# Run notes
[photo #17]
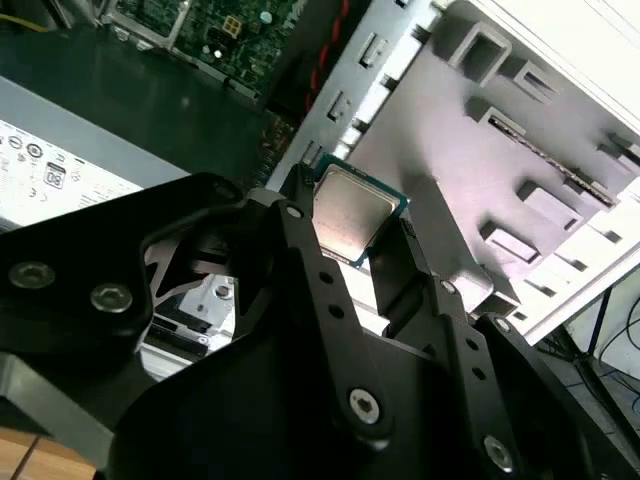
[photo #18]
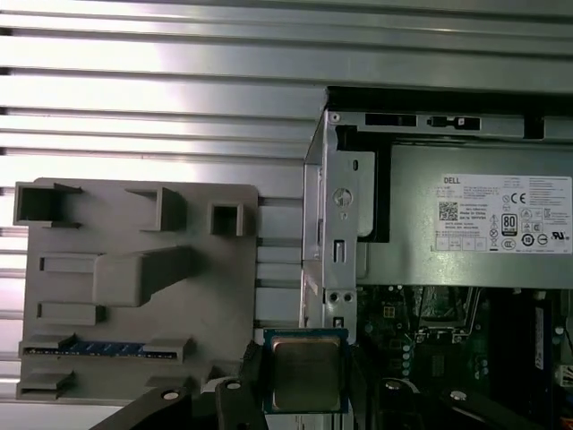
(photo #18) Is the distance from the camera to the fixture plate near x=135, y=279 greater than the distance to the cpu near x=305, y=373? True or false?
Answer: True.
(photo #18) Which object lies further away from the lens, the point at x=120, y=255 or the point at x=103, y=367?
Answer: Farther: the point at x=103, y=367
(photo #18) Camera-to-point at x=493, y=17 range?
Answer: Maybe 36.0 centimetres.
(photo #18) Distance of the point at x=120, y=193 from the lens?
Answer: Somewhere near 33.9 centimetres.
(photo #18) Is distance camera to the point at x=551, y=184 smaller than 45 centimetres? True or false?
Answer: True.
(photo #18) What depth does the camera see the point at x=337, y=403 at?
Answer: The depth is 14.7 centimetres.
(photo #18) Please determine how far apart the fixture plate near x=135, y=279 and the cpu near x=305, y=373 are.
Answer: The distance is about 11.1 centimetres.
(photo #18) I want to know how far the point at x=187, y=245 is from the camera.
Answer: 33.9 centimetres, roughly.
